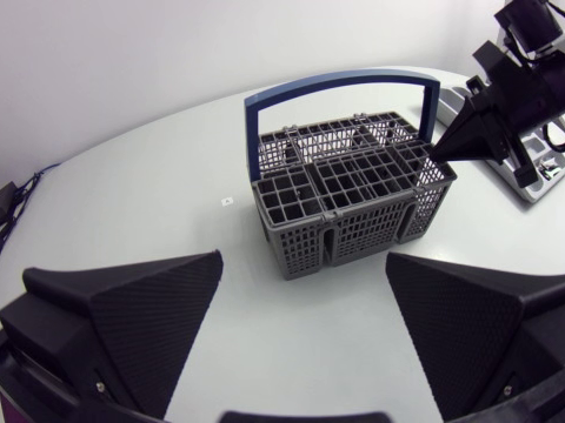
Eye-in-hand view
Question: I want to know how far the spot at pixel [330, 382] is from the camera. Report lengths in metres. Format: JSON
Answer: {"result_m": 0.245}

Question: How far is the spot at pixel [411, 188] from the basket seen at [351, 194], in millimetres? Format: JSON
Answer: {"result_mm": 63}

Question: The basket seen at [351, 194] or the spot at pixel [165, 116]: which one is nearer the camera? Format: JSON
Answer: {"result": "basket seen at [351, 194]"}

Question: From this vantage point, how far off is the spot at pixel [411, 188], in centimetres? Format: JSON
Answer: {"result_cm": 24.7}

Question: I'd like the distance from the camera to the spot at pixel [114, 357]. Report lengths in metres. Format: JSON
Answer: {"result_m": 0.046}

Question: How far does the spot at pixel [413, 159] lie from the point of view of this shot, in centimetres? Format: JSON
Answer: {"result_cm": 27.4}

